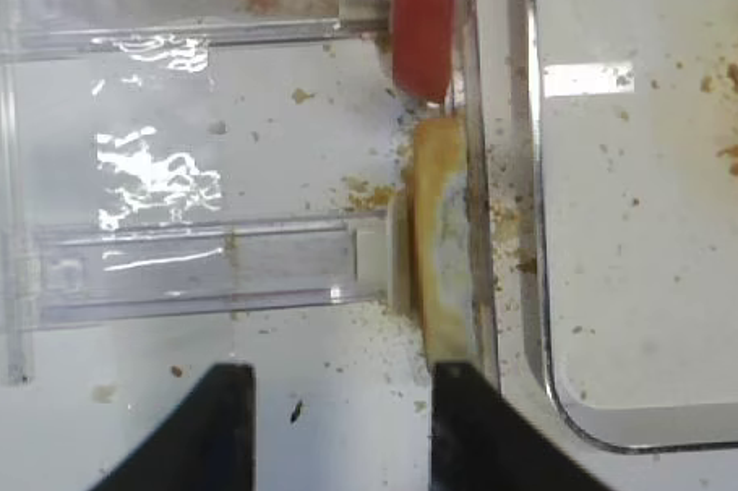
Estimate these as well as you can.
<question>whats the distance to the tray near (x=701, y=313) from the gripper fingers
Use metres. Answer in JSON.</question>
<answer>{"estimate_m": 0.229}</answer>
